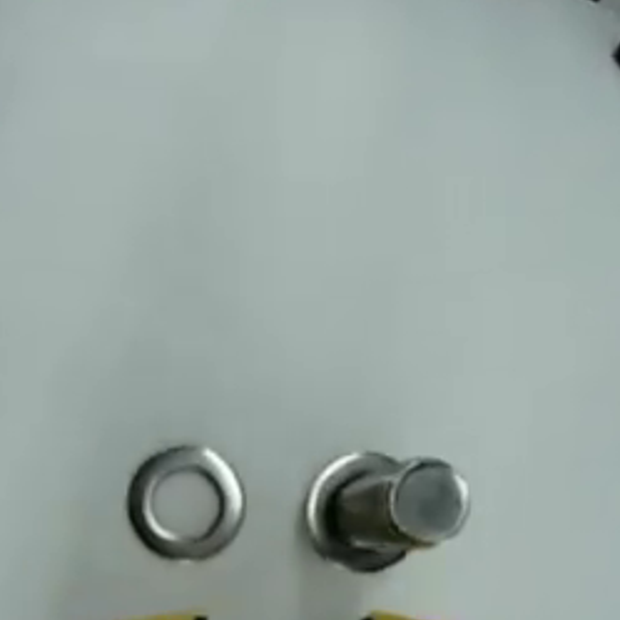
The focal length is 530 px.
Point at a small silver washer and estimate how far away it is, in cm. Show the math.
Position in the image: (200, 461)
Endpoints: (128, 502), (242, 502)
Size in pixels = 242 - 128 = 114 px
Physical size ≈ 3.5 cm
Distance from the camera = focal length · physical size / size in pixels = 530 · 3.5 / 114 = 16.3 cm
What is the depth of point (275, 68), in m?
0.211
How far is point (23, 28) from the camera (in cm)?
21.5
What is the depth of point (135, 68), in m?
0.207
